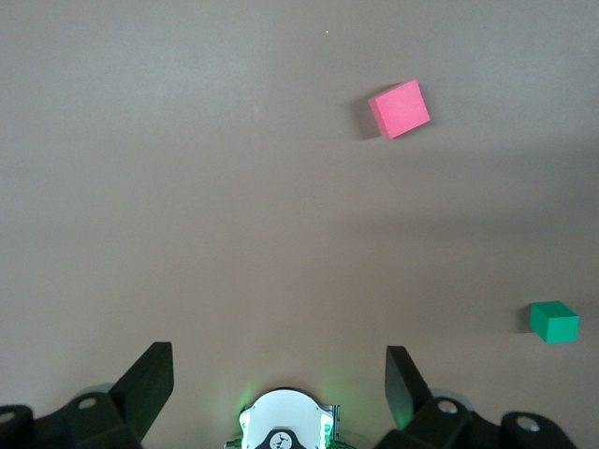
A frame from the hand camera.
what is distance between the surface at (72, 343) and the surface at (66, 330)
I need it in mm. 30 mm
What distance separates the surface at (364, 182) from the surface at (231, 280) (mm)? 284 mm
distance from camera to the surface at (56, 114) (mm)? 558 mm
From this vantage point, how far off is the surface at (72, 343) (mm)? 690 mm
I need to know which of the surface at (491, 366) and the surface at (364, 182) is farther from the camera. the surface at (491, 366)
From this vantage point, how far off is the surface at (66, 330) (mm)? 680 mm
distance camera the surface at (545, 144)
I need it in mm. 559 mm
What distance is the surface at (231, 280) from the camera at (mm)? 641 mm
